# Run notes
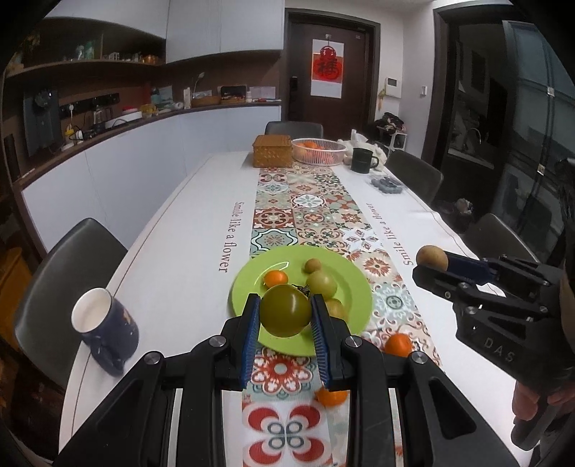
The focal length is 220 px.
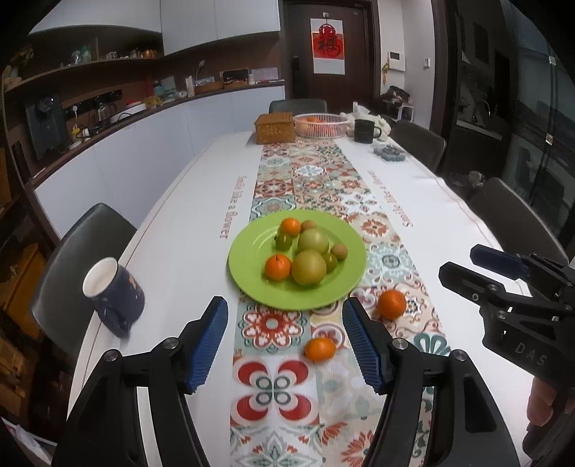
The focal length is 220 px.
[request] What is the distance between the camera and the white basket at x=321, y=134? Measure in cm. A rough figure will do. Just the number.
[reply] 85
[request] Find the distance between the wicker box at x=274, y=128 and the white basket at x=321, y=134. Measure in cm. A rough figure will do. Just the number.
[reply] 20
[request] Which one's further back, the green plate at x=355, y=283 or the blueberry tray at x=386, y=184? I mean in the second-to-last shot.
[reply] blueberry tray
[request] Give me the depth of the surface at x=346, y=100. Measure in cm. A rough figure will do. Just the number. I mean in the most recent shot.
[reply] 193
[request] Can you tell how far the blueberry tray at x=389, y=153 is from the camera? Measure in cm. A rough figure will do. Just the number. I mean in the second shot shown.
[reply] 66
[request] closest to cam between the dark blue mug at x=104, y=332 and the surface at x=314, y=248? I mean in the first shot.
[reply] dark blue mug at x=104, y=332
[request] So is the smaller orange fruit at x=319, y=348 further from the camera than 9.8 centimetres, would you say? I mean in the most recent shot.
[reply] yes
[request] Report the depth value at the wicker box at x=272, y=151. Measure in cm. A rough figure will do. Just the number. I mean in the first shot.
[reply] 81
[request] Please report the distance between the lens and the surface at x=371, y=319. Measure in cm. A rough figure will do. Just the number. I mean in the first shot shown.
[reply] 31
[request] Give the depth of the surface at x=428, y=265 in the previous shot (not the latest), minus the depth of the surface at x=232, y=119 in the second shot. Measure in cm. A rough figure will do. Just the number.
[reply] -153
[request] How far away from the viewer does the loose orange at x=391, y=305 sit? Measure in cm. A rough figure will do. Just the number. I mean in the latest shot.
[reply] 25
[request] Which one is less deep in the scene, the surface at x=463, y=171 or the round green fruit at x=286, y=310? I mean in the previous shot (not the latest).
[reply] round green fruit at x=286, y=310
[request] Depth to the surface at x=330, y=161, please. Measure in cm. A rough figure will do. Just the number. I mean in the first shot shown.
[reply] 87
